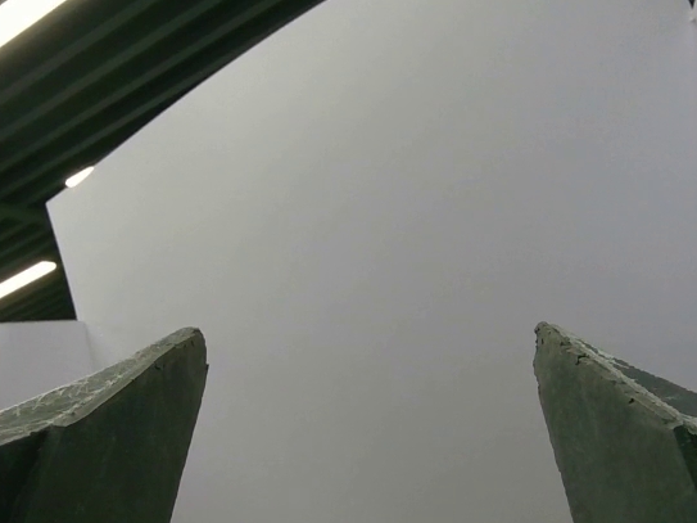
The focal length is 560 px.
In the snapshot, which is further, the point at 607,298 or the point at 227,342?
the point at 227,342

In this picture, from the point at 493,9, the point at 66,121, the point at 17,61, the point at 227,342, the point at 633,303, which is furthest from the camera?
the point at 66,121

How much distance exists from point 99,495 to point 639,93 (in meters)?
0.80

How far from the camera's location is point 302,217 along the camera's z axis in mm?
922

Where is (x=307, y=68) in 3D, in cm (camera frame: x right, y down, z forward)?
(-6.7, -31.7, 92.7)

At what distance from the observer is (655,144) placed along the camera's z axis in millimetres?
708

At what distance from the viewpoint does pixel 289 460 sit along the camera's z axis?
91.5cm

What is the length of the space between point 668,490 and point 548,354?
0.05 meters

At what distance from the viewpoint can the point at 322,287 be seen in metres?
0.90

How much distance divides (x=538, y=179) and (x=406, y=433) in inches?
16.45

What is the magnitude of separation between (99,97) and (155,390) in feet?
7.90

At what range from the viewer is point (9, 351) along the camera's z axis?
39.50 inches

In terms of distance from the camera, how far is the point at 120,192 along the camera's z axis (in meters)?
1.10

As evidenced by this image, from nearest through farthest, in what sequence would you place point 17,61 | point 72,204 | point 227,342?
point 227,342
point 72,204
point 17,61

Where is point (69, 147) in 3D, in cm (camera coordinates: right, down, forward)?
(-120.6, -49.5, 246.1)

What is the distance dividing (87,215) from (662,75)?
1.04 meters

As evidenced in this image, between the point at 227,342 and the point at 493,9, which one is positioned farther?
the point at 227,342

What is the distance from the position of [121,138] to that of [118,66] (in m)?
0.48

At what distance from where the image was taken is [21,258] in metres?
3.33

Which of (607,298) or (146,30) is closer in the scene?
(607,298)

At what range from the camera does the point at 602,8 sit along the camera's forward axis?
74.1 centimetres

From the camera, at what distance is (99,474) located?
9.7 centimetres

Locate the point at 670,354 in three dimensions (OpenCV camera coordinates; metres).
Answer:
(0.412, 0.118, 0.690)
